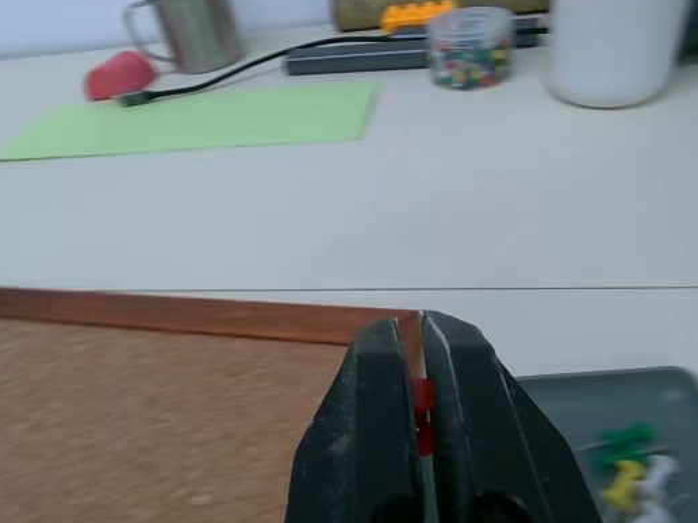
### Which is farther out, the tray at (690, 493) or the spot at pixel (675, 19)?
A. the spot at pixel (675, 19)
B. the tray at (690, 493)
A

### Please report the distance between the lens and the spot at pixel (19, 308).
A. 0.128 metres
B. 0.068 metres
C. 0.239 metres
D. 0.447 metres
C

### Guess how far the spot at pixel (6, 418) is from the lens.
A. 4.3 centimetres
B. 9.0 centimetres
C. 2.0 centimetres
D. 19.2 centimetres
D

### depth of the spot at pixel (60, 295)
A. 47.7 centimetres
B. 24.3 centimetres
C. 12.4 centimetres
B

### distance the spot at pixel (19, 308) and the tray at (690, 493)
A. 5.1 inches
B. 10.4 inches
B

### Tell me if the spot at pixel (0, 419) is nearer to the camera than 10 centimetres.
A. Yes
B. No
B

